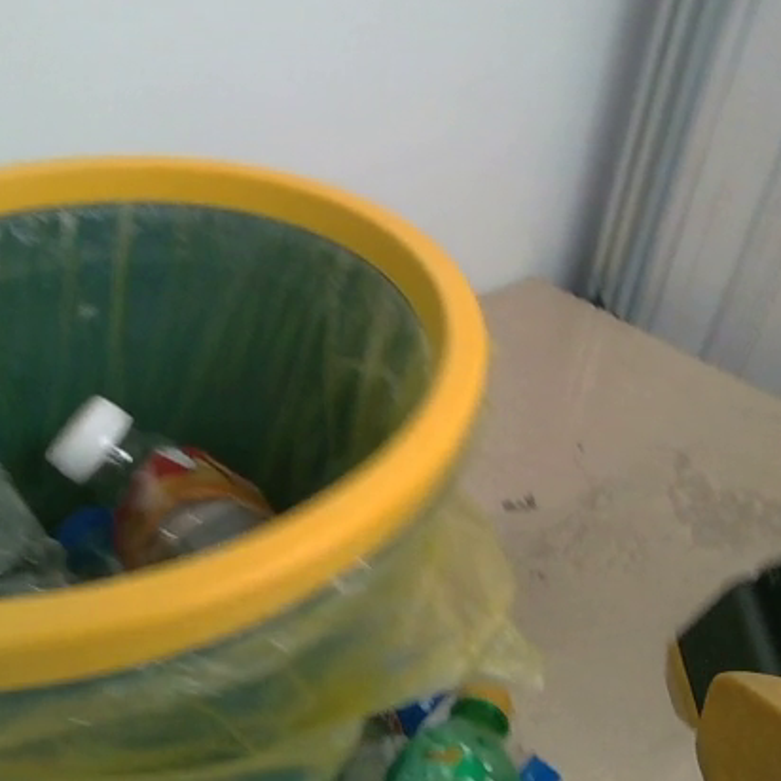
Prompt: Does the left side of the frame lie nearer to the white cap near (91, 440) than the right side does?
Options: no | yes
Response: yes

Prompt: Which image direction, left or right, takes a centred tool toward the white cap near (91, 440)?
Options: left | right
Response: left

